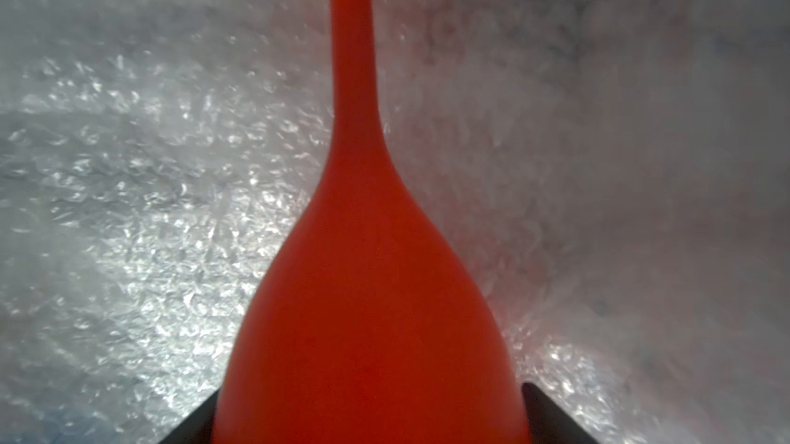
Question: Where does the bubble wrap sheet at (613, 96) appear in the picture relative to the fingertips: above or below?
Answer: Above.

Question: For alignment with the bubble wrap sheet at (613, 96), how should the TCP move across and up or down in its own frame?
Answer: Right by 2.8 in, up by 3.1 in.

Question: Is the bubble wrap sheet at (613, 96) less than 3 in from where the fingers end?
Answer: No.

